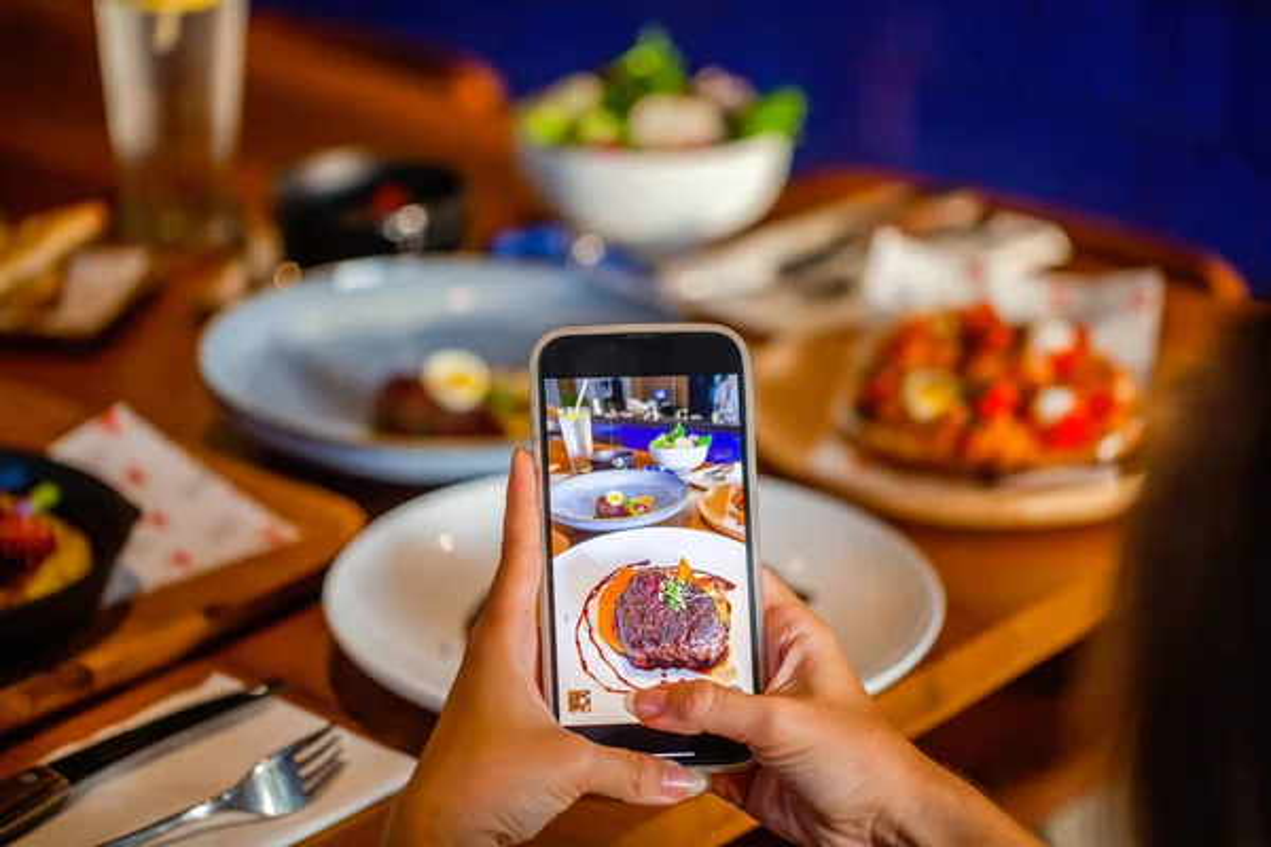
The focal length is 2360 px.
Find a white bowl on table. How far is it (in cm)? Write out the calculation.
Pixel: (659, 189)
Opposite edges: (536, 189), (784, 185)
Apparent size = sqrt((784 - 536)**2 + (189 - 185)**2) = 248 px
True size ~ 15.1 cm
Distance = focal length * true size / apparent size = 2360 * 15.1 / 248 = 143.7 cm
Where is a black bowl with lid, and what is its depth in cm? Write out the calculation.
Pixel: (367, 206)
Opposite edges: (274, 208), (464, 204)
Apparent size = sqrt((464 - 274)**2 + (208 - 204)**2) = 190 px
True size ~ 11.9 cm
Distance = focal length * true size / apparent size = 2360 * 11.9 / 190 = 147.8 cm
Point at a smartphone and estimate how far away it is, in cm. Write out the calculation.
Pixel: (645, 528)
Opposite edges: (640, 329), (653, 752)
Apparent size = sqrt((653 - 640)**2 + (752 - 329)**2) = 423 px
True size ~ 16.2 cm
Distance = focal length * true size / apparent size = 2360 * 16.2 / 423 = 90.4 cm
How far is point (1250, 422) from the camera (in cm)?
77.0
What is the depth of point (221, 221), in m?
1.543
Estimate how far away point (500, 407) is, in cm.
124.8
